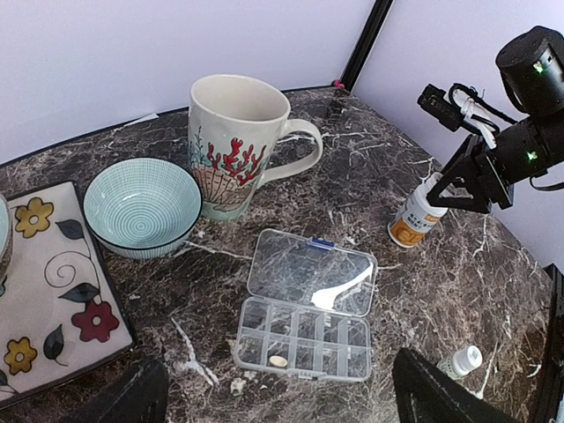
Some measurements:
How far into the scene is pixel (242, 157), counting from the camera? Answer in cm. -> 26.2 centimeters.
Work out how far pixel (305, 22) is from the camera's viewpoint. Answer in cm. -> 52.6 centimeters.
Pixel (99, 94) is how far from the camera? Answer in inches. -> 14.3 inches.
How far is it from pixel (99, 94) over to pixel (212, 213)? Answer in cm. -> 25.6 centimeters.
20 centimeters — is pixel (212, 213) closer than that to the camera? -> No.
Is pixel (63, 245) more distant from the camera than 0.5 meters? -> No.
